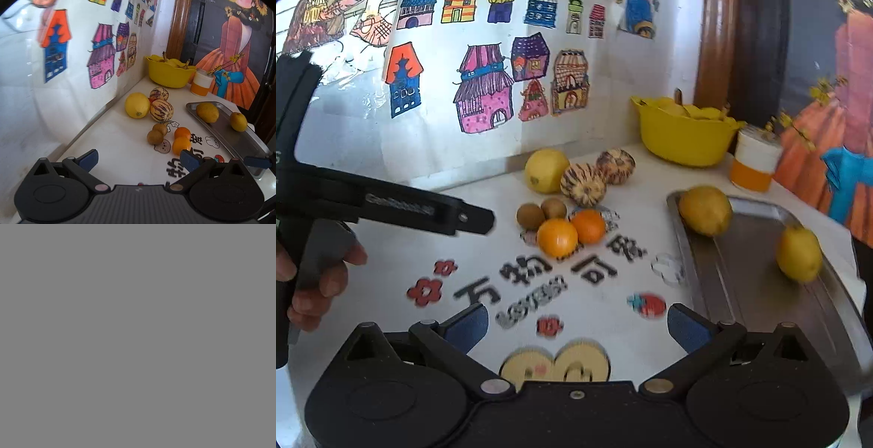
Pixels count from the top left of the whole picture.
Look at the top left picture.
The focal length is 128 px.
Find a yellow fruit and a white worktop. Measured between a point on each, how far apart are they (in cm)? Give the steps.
Yellow fruit: at (137, 105), depth ≈ 25.9 cm
White worktop: at (120, 148), depth ≈ 20.3 cm
Difference across the image ≈ 8.0 cm
Depth difference = 25.9 − 20.3 = 5.6 cm
Distance = √(difference across the image² + depth difference²) = √(8.0² + 5.6²) = 9.8 cm
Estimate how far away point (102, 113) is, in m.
0.263
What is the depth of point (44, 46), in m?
0.084
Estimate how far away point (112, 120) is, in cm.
25.4
